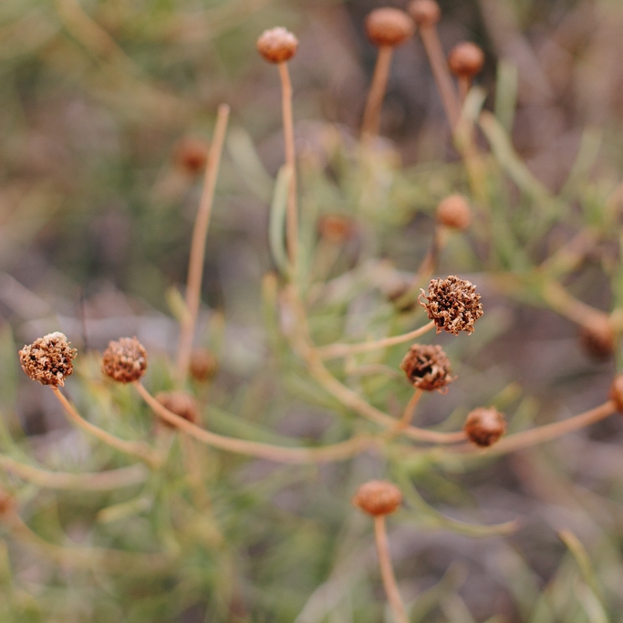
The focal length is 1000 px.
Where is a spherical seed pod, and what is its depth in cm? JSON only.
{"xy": [451, 305], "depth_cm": 14.1}
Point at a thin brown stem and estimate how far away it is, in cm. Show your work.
Position in the image: (199, 244)
Edge pixels: (180, 380), (223, 104)
Size in the image = √((223 − 180)² + (380 − 104)²) = 279 px
True size ≈ 5.4 cm
Distance = focal length × true size ÷ size in the image = 1000 × 5.4 ÷ 279 = 19.4 cm
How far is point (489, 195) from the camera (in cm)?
22.7
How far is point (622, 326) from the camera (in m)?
0.215
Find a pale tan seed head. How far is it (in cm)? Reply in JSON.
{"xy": [48, 359], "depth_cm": 14.6}
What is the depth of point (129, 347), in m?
0.158
